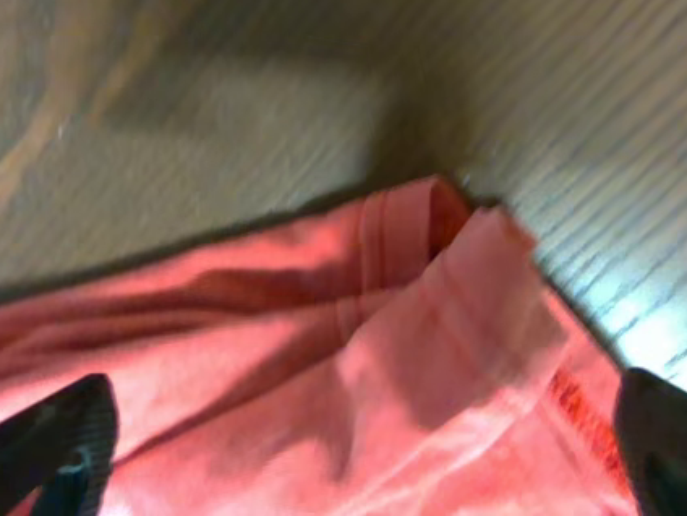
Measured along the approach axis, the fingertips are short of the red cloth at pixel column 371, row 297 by 0.057 metres.
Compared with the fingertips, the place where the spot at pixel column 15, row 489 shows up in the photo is lower.
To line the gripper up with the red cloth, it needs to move 0.003 metres to the right.
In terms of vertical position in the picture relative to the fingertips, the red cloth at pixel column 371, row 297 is further up.
